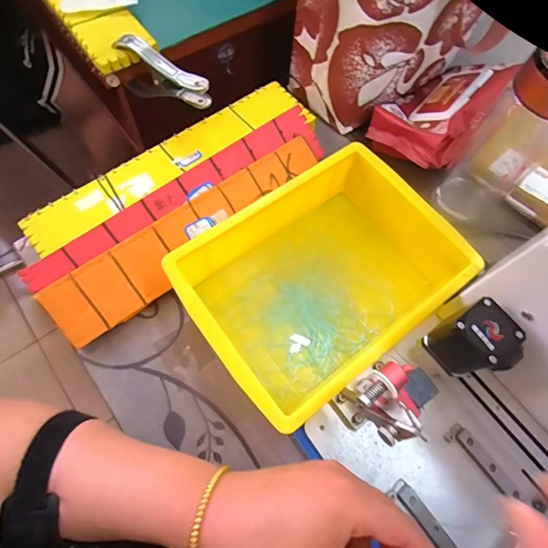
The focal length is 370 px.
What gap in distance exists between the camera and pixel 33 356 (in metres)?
1.094

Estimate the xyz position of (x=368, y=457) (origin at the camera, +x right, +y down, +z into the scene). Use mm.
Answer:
(81, 158, 321)

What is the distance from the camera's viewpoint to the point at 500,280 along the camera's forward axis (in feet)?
0.933

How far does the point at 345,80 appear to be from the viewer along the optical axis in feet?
1.428

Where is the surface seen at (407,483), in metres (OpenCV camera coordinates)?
(0.112, 0.175, 0.313)

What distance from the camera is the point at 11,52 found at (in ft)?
2.500

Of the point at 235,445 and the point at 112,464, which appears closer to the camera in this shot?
the point at 112,464

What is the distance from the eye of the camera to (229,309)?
0.385 m

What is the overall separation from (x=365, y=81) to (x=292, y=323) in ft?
0.967

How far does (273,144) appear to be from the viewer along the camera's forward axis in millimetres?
438

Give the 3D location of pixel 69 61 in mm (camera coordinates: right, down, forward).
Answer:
(-411, -428, 733)

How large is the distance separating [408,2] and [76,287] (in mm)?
421

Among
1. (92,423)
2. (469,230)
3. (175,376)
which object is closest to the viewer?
(92,423)

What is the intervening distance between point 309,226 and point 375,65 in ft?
0.641

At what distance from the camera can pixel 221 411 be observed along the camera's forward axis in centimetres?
35.1

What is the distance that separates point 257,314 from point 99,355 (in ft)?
0.532

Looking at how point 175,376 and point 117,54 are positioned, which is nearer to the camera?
point 175,376

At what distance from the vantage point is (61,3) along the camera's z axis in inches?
17.66

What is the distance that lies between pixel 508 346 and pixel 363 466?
153 mm

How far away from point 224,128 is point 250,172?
0.089m

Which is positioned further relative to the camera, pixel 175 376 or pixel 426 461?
pixel 175 376

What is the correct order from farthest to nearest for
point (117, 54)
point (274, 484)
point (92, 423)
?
point (117, 54)
point (92, 423)
point (274, 484)

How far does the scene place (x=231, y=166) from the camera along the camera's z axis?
0.418 meters
